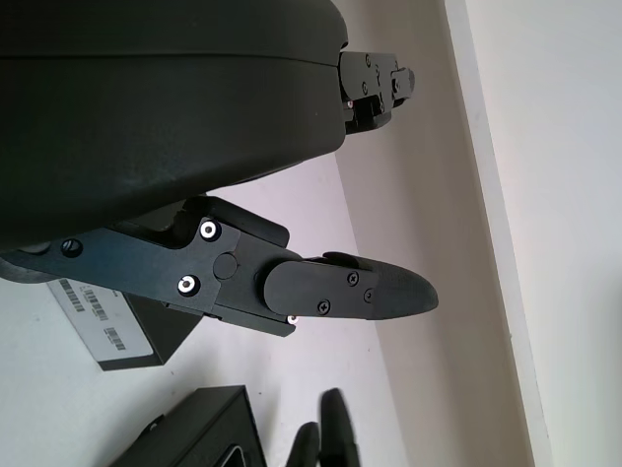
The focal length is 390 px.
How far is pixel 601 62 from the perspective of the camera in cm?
39.5

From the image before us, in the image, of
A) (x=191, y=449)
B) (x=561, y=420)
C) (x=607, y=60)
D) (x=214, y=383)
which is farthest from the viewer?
(x=561, y=420)

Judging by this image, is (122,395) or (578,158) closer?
(122,395)

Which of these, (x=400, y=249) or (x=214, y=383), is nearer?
(x=214, y=383)

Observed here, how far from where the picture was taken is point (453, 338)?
53.4 centimetres

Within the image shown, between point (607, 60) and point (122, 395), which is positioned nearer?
point (122, 395)

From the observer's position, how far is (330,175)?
0.50 meters

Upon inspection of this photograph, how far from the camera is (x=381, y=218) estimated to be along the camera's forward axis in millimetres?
524

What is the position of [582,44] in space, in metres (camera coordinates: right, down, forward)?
(0.283, -0.197, 0.397)

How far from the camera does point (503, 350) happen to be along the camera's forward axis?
0.51 m

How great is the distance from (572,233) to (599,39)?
206 mm

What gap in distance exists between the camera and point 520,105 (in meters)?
0.43

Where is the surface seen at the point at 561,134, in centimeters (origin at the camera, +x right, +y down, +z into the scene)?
(27.8, -11.0, 42.3)

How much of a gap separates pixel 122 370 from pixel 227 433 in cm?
5.8

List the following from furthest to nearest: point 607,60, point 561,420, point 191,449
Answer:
point 561,420, point 607,60, point 191,449

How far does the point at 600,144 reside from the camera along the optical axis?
413mm

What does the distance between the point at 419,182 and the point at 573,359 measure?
0.968 ft

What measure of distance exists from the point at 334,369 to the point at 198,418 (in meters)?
0.24

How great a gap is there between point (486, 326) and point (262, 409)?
35.6 centimetres

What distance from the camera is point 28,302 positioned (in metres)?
0.15

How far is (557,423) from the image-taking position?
51.3cm

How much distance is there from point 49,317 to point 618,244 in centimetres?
53.2

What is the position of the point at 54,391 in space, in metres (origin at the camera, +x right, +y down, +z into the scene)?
(-0.101, 0.063, 0.152)
